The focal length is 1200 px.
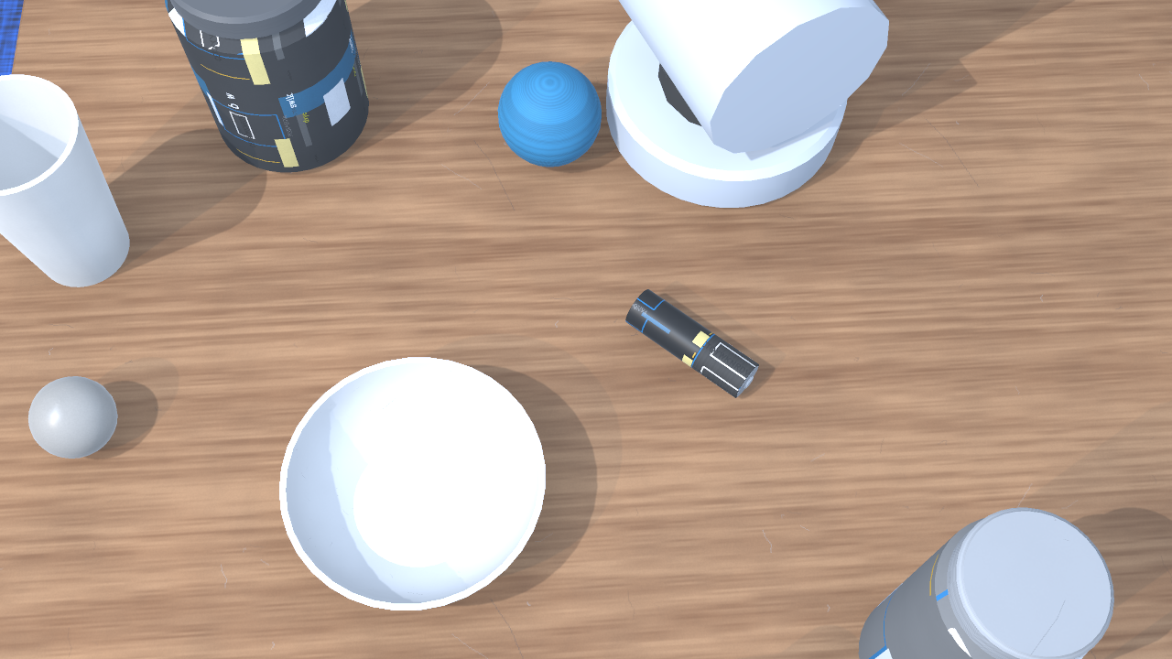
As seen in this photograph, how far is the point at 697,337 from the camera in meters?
0.61

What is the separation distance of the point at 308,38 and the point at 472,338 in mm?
170

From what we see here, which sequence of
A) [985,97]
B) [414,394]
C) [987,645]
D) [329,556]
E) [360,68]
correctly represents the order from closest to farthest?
1. [987,645]
2. [329,556]
3. [414,394]
4. [360,68]
5. [985,97]

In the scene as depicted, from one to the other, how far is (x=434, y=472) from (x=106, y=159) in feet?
0.87

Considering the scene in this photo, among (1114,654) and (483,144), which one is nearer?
(1114,654)

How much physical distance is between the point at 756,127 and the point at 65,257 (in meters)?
0.35

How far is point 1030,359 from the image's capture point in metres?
0.63

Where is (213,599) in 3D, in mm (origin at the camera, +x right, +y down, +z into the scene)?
(-176, 127, 566)

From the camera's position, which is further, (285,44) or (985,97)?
(985,97)

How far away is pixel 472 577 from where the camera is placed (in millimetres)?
553

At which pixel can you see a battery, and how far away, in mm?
(691, 343), 608 mm

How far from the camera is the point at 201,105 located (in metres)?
0.69

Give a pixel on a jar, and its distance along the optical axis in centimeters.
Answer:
(998,595), 42.4 centimeters

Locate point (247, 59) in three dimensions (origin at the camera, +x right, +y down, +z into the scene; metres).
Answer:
(-0.162, -0.129, 0.573)

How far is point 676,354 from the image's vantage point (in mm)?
615

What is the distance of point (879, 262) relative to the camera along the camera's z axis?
2.144ft

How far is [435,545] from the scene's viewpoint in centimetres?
57.6

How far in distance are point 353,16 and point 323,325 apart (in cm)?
20.6

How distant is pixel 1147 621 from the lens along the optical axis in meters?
0.57
